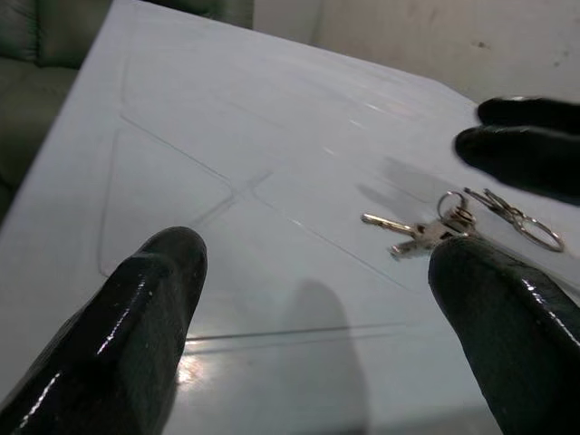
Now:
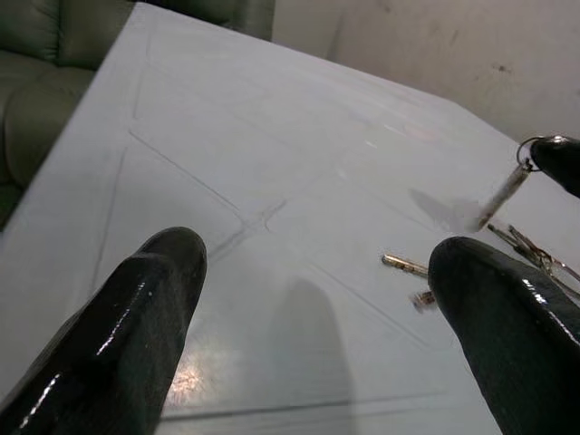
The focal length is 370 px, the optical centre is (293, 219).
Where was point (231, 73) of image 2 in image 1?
[214, 61]
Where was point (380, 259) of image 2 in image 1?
[360, 218]
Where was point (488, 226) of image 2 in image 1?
[464, 189]
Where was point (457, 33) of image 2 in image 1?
[436, 11]
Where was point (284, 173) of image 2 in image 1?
[268, 148]
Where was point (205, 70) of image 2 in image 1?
[188, 58]
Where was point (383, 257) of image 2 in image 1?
[363, 216]
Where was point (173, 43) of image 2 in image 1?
[155, 34]
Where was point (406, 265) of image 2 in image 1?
[384, 222]
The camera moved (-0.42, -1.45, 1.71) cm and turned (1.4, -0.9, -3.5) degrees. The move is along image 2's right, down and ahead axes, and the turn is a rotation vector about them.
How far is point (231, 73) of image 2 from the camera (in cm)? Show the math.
Match in image 1: (214, 61)
Lens distortion: small
Without the rotation = (214, 61) rotated by (-1.4, 0.9, 3.5) degrees = (230, 68)
Disparity in y = 68 - 73 = -5 px, too small to triangulate
Depth by eye ~ 43.0 cm
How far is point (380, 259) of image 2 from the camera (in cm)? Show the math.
Match in image 1: (360, 218)
Lens distortion: small
Without the rotation = (360, 218) rotated by (-1.4, 0.9, 3.5) degrees = (366, 231)
Disparity in y = 231 - 259 = -28 px
Pixels from centre = 231 - 219 = 12 px
Depth = (focal length * move down - pixels from centre * move ahead) / disparity = (370 * (-1.45) - 12 * 1.71) / (-28) = (-536.5 - 20.52) / (-28) = -557.02 / (-28) = 19.9 cm
